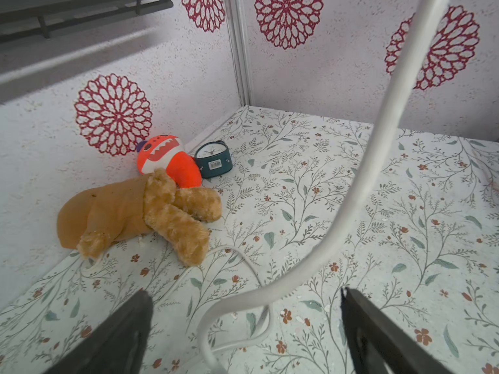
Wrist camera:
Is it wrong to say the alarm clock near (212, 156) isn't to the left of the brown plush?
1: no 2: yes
1
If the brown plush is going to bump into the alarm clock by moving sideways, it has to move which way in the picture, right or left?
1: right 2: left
1
